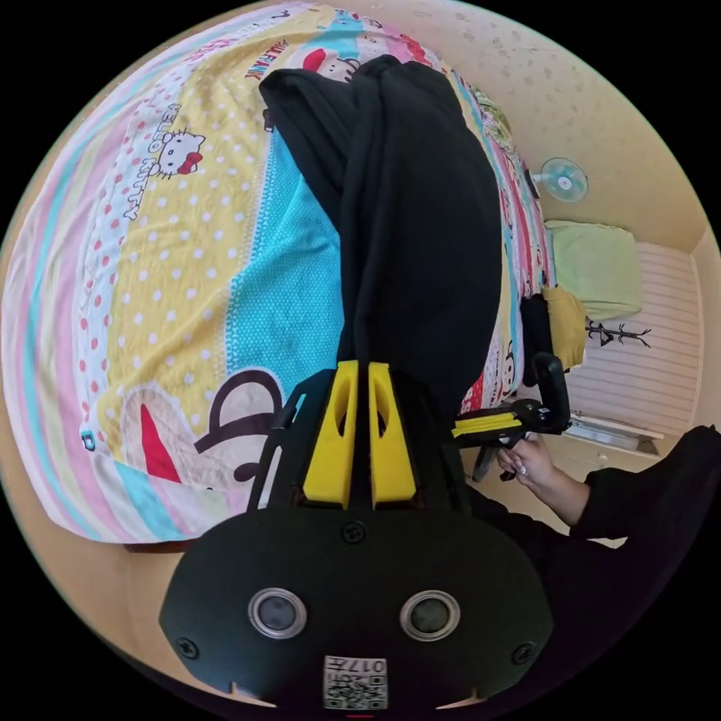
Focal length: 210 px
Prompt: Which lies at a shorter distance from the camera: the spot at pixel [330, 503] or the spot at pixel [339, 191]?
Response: spot at pixel [330, 503]

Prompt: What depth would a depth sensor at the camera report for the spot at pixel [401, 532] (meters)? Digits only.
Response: 0.045

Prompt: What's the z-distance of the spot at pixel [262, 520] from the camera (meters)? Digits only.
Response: 0.046

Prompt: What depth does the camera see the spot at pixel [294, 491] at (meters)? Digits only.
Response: 0.060

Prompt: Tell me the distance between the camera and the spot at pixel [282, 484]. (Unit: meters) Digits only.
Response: 0.062

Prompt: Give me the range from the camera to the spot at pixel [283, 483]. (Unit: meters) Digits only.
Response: 0.062

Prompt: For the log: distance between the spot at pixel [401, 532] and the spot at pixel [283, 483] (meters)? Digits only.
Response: 0.041

